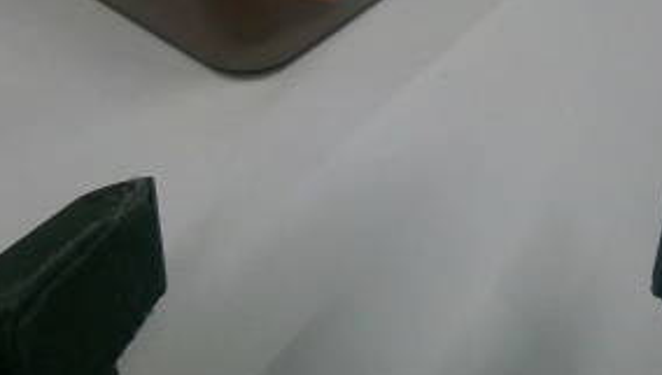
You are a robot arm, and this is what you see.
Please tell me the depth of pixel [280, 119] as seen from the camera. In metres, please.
About 0.173 m.
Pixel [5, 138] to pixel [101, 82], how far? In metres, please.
About 0.036 m.
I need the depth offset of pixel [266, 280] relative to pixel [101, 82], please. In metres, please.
About -0.051 m.
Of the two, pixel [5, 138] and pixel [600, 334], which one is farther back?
Pixel [5, 138].
